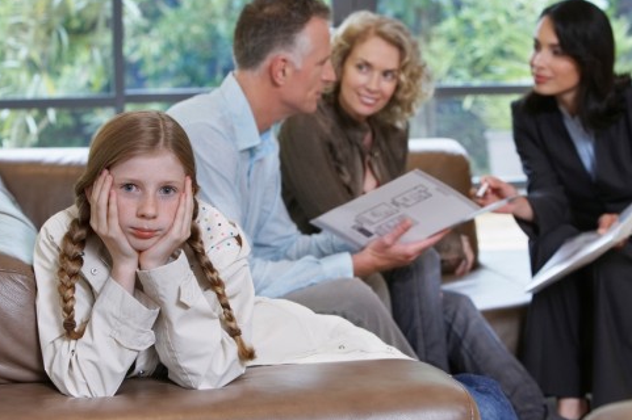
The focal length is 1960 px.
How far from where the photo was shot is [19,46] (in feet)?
24.3

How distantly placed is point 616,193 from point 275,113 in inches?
54.7

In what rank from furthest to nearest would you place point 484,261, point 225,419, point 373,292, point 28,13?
point 28,13, point 484,261, point 373,292, point 225,419

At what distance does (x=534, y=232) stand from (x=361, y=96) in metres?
0.72

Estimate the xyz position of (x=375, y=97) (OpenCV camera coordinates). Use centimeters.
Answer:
(16, -30, 529)

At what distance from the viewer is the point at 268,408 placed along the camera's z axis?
3212mm

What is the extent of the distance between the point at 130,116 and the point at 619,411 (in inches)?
50.4

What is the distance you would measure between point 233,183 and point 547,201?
58.5 inches

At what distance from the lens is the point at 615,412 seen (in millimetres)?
2517

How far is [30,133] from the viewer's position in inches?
294

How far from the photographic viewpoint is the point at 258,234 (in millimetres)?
4849

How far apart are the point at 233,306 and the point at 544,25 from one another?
2.41 metres

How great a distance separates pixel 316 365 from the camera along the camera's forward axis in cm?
362

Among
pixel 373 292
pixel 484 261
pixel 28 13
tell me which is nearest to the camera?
pixel 373 292

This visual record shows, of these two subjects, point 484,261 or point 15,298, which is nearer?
point 15,298

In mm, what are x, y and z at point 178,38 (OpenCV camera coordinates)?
(-540, -671, 7666)

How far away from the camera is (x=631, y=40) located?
8329mm

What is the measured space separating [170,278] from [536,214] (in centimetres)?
238

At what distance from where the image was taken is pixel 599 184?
18.7 ft

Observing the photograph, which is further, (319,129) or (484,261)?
(484,261)

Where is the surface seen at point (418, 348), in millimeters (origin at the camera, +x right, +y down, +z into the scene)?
(265, 359, 5074)

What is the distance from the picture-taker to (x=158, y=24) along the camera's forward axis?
300 inches

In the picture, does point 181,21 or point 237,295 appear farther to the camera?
point 181,21
